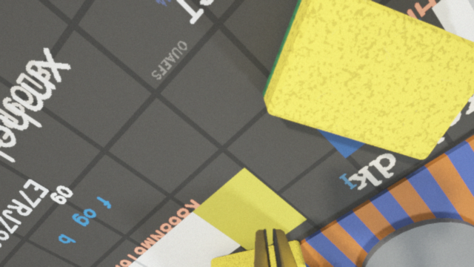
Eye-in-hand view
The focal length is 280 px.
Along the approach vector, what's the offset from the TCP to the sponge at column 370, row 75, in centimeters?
around 3.5 cm

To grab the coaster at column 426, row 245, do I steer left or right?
right

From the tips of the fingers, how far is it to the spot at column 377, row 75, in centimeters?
around 8.1 cm

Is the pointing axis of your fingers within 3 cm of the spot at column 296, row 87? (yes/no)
no

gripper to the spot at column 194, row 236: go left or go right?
left

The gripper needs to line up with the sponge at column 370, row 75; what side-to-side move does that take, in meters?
0.044 m to the right

